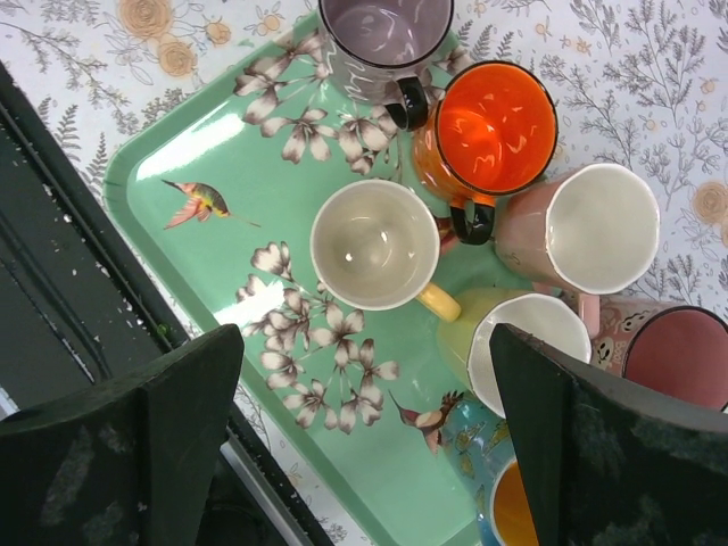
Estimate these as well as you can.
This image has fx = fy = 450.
Input: Camera's view: is leftward or rightward the way to push the pink mug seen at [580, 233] so it ends up touching the black handle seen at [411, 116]?
A. rightward B. leftward
Output: B. leftward
Input: Which way should I push the black handle to get it closer to the pink mug: right or left, from the camera's view?
A. left B. right
Output: B. right
